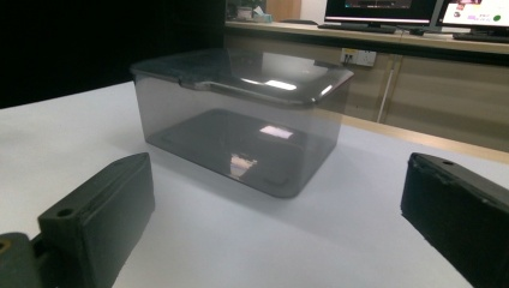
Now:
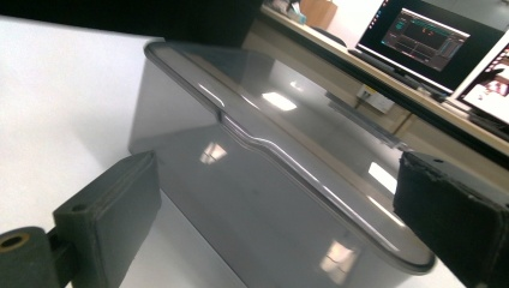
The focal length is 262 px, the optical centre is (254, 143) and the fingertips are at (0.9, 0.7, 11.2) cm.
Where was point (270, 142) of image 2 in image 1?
[210, 82]
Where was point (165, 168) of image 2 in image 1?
[174, 145]
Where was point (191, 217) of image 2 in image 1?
[199, 162]
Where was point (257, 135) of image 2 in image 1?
[203, 82]
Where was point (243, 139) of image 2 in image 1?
[198, 90]
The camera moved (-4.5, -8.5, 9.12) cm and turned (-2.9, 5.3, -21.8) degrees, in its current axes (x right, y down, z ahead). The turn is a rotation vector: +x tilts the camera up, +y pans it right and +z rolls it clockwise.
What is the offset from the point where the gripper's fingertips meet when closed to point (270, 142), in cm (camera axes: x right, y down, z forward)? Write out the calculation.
In image 1: (210, 82)
Lens distortion: small
Without the rotation = (210, 82) rotated by (2.9, -5.3, 21.8) degrees = (214, 50)
Shift in y = 50 - 142 = -92 px
Pixels from centre = 50 - 143 = -93 px
Depth = (focal length × move down - pixels from centre × move ahead) / shift = (262 × (-8.5) - (-93) × 9.12) / (-92) = (-2227 - (-848.16)) / (-92) = -1378.84 / (-92) = 15.0 cm
Right of the camera = (x - centre x) × depth / focal length = (270 - 254) × 15.0 / 262 = 0.9 cm
Down from the camera = (y - centre y) × depth / focal length = (142 - 143) × 15.0 / 262 = -0.1 cm
Offset = (right, down, depth) - fingertips = (0.9, -0.1, 15.0) - (0.9, 0.7, 11.2) = (0.0, -0.8, 3.8) cm
Between the fingers? no
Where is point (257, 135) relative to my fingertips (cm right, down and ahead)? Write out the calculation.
In image 1: (203, 82)
Lens distortion: small
Without the rotation = (203, 82) rotated by (2.9, -5.3, 21.8) degrees = (207, 47)
Shift in y = 47 - 135 = -88 px
Pixels from centre = 47 - 143 = -96 px
Depth = (focal length × move down - pixels from centre × move ahead) / shift = (262 × (-8.5) - (-96) × 9.12) / (-88) = (-2227 - (-875.52)) / (-88) = -1351.48 / (-88) = 15.4 cm
Right of the camera = (x - centre x) × depth / focal length = (257 - 254) × 15.4 / 262 = 0.2 cm
Down from the camera = (y - centre y) × depth / focal length = (135 - 143) × 15.4 / 262 = -0.5 cm
Offset = (right, down, depth) - fingertips = (0.2, -0.5, 15.4) - (0.9, 0.7, 11.2) = (-0.7, -1.2, 4.2) cm
Between the fingers? no
